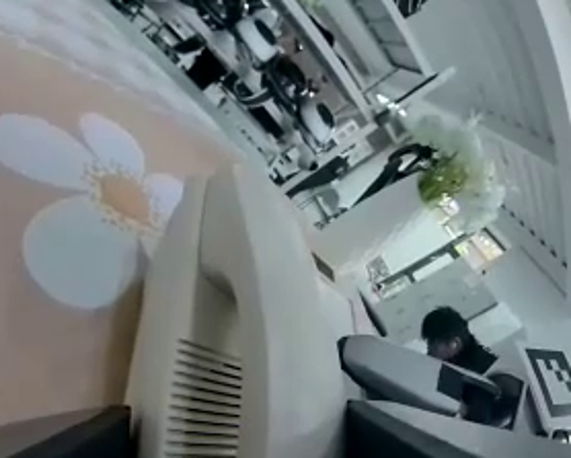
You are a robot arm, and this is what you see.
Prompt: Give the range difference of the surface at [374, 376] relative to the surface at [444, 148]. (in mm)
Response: -167

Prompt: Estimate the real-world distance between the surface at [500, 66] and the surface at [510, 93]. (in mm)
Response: 267

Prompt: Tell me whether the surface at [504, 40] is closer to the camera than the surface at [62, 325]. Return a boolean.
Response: false

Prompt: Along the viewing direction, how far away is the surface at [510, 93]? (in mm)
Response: 2449

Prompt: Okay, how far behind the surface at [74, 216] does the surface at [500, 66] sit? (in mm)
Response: 2194

